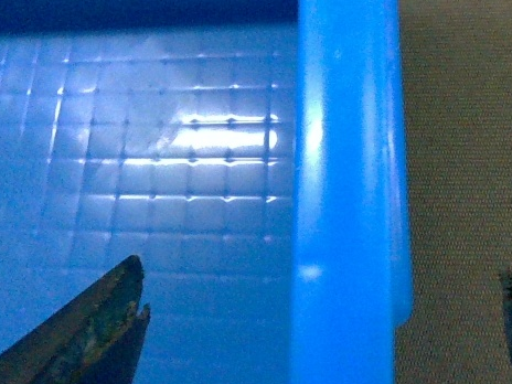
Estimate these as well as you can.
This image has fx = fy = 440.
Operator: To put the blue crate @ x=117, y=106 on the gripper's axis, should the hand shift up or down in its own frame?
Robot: down
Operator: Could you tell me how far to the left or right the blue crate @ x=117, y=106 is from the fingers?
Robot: left 4.3 inches
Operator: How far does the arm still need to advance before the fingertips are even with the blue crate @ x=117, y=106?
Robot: 6.6 inches
